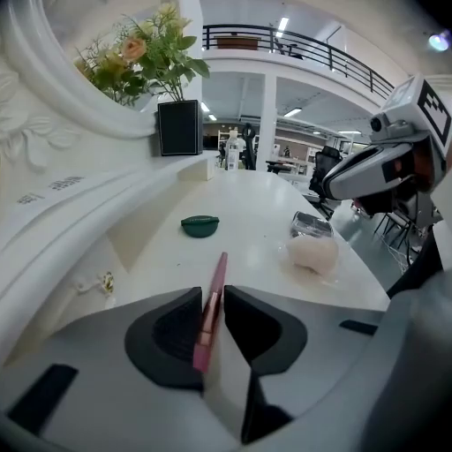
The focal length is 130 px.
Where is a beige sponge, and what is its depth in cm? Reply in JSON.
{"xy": [313, 253], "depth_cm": 12.0}
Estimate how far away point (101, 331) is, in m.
0.04
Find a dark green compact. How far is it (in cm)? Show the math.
Position in the image: (201, 224)
Edge pixels: (181, 226), (217, 226)
Span in the image = 217 - 181 = 36 px
Physical span ≈ 5.2 cm
Distance from the camera = focal length * physical span / span in the image = 130 * 5.2 / 36 = 18.8 cm
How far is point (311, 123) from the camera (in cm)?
322.7
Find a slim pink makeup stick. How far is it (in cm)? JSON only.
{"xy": [213, 300], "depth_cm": 10.6}
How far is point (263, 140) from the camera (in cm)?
225.1
